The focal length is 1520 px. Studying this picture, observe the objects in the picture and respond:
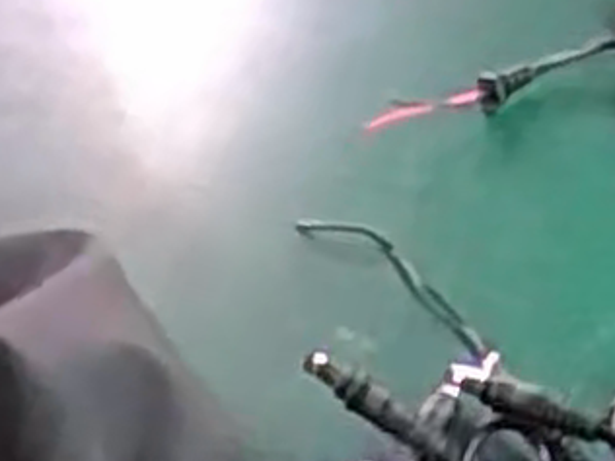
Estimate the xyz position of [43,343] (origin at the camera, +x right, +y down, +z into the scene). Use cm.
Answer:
(-3.6, 1.6, 21.5)

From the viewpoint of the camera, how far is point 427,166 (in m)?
0.449

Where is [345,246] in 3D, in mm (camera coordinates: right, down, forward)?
(11, 4, 424)

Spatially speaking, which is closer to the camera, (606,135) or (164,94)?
(606,135)

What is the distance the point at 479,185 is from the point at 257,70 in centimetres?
11.9

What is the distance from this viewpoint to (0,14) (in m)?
0.557

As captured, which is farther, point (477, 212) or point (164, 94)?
point (164, 94)

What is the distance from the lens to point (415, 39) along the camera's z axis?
507mm

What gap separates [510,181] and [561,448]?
0.130 m

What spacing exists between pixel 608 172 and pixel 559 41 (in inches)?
2.44

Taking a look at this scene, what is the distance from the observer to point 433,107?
45.7 centimetres

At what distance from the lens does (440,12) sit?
51.6 cm

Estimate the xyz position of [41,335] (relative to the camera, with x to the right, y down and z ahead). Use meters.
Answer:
(-0.037, 0.015, 0.217)

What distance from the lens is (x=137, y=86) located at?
1.815 feet

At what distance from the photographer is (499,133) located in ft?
1.526

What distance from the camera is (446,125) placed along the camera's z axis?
456 mm

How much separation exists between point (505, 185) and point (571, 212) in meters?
0.022

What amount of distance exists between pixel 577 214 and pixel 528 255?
23 mm

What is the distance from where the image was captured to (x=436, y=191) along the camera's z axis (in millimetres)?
448

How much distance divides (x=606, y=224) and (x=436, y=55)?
0.097 m
